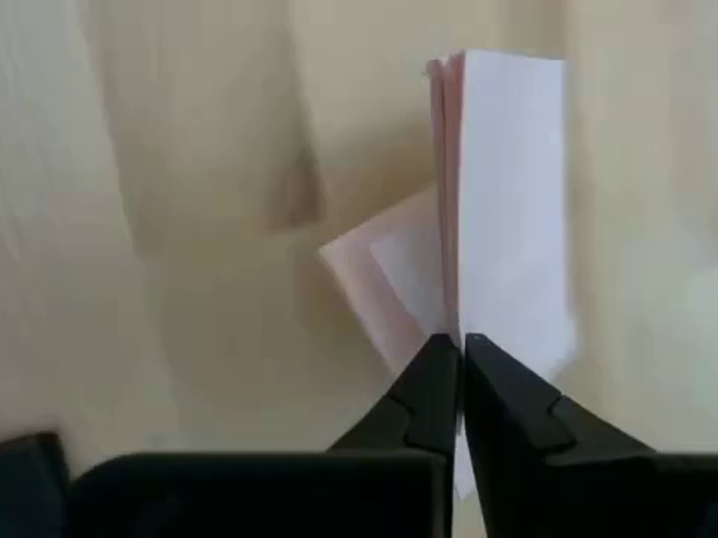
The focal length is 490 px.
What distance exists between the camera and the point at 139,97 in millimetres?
119

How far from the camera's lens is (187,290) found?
128 millimetres

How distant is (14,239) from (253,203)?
5.2 cm

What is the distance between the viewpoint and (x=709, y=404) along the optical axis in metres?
0.21

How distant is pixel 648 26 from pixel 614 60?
2.2 cm

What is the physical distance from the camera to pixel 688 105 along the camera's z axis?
0.18 m

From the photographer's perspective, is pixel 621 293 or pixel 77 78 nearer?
pixel 77 78

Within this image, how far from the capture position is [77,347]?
122 millimetres

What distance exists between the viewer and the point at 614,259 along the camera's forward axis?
0.585 feet

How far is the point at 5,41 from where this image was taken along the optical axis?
0.11m

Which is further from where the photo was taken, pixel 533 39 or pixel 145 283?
pixel 533 39

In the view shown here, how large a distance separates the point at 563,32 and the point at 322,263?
0.11 metres

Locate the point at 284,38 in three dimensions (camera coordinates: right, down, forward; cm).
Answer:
(-1.9, -6.0, 12.8)

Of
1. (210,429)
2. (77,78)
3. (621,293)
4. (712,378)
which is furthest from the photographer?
(712,378)

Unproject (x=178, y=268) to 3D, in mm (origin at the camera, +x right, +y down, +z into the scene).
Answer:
(-45, 0, 127)

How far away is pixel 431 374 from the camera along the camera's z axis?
0.08m

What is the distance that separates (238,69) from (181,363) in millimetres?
77

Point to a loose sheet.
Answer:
(382, 284)
